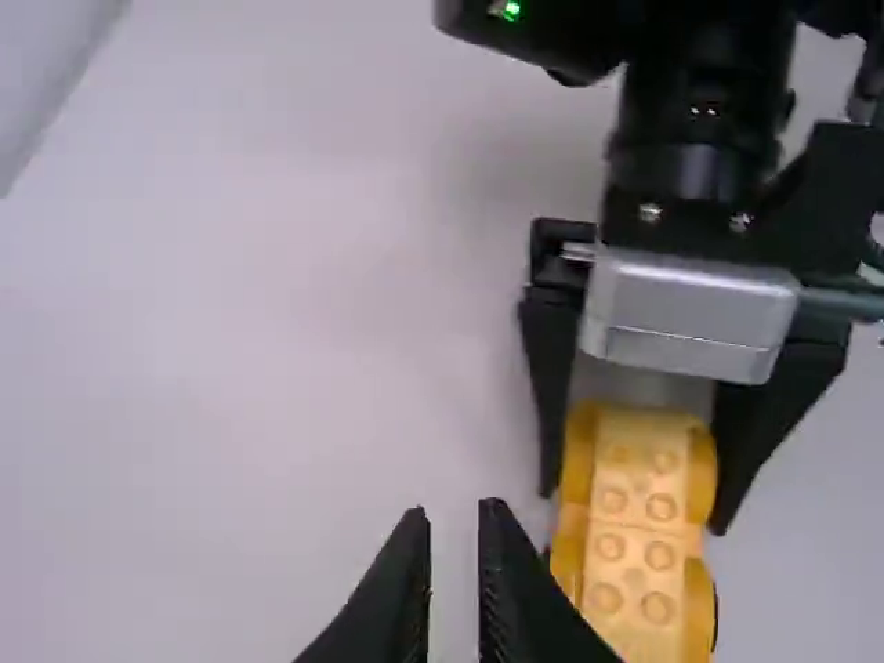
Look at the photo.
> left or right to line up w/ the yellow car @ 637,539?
right
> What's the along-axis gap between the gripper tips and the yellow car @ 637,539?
62 millimetres
